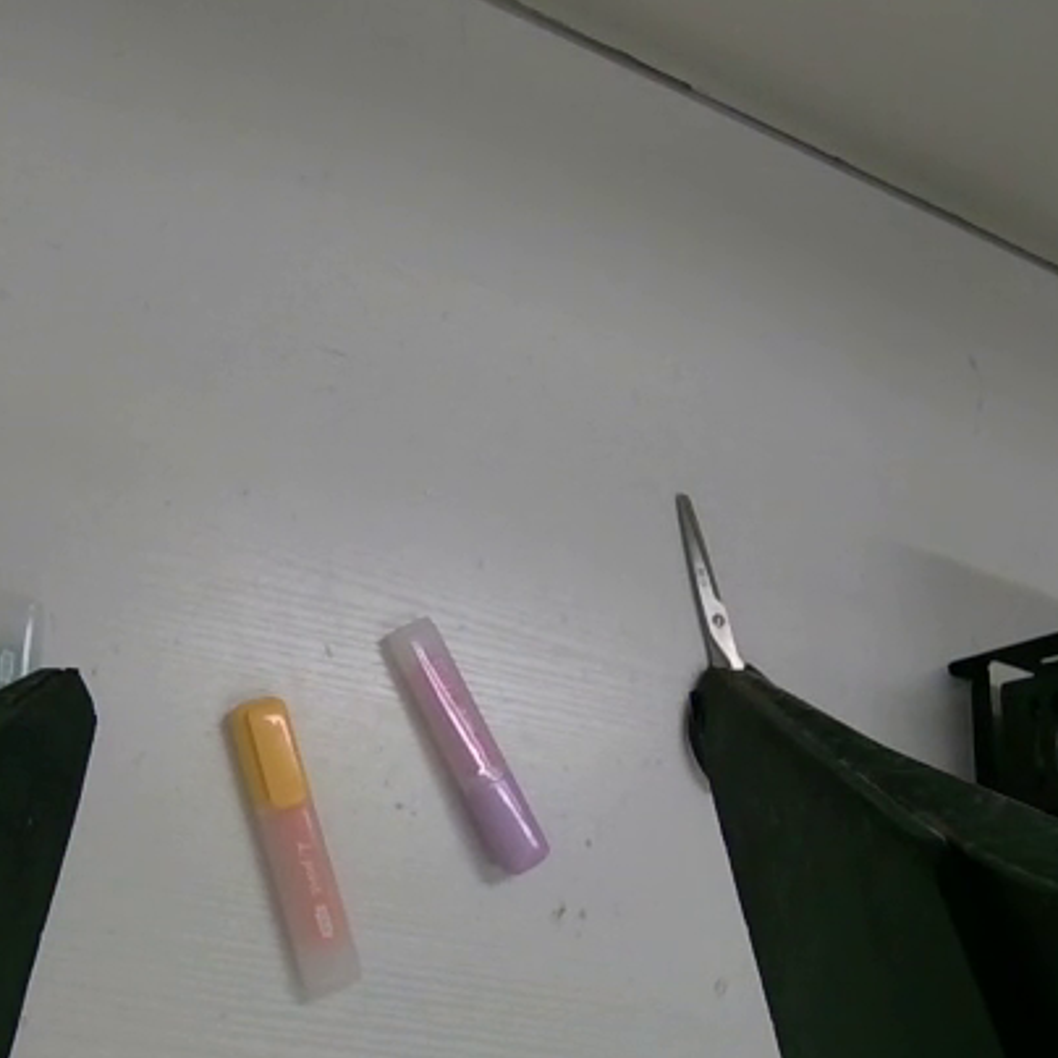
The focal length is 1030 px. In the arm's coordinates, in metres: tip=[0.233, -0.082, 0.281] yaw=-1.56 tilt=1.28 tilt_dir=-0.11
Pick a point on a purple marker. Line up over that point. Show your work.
Purple marker: pixel (511, 836)
Where the gripper would land: (145, 860)
Gap right in the image ≈ 0.149 m
Gap up in the image ≈ 0.014 m
Image right, in the arm's axes = (cos(yaw), sin(yaw)) = (cos(-1.56), sin(-1.56)) = (0.011, -1.000)
Image up, in the arm's axes = (-sin(yaw), cos(yaw)) = (1.000, 0.011)
Move = gap right × image right + gap up × image up = 0.149 × (0.011, -1.000) + 0.014 × (1.000, 0.011) = (0.016, -0.149) m
New position = tip + move = (0.233, -0.082) + (0.016, -0.149) = (0.249, -0.231) m
Length of the move = √(0.016² + (-0.149)²) = 0.150 m
Lined up before the move (within 0.02 m)? 0.150 ≥ 0.02, so no
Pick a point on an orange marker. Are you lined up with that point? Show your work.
Orange marker: pixel (265, 747)
Where the gripper would land: (145, 860)
Gap right in the image ≈ 0.040 m
Gap up in the image ≈ 0.045 m
Image right, in the arm's axes = (cos(yaw), sin(yaw)) = (cos(-1.56), sin(-1.56)) = (0.011, -1.000)
Image up, in the arm's axes = (-sin(yaw), cos(yaw)) = (1.000, 0.011)
Move = gap right × image right + gap up × image up = 0.040 × (0.011, -1.000) + 0.045 × (1.000, 0.011) = (0.045, -0.040) m
New position = tip + move = (0.233, -0.082) + (0.045, -0.040) = (0.278, -0.122) m
Length of the move = √(0.045² + (-0.040)²) = 0.060 m
Lined up (within 0.02 m)? 0.060 ≥ 0.02, so no
